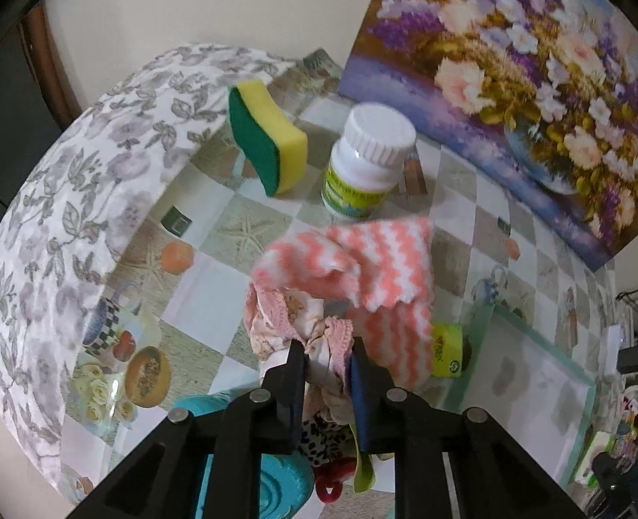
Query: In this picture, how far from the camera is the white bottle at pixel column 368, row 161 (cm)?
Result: approximately 17.9 cm
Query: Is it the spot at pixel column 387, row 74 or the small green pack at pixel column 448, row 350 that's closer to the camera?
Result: the small green pack at pixel column 448, row 350
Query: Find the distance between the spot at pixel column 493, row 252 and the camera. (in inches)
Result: approximately 10.8 in
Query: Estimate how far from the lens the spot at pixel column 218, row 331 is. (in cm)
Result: approximately 19.7 cm
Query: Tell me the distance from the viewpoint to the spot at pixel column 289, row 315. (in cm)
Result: approximately 12.8 cm
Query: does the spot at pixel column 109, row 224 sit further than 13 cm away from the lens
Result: yes
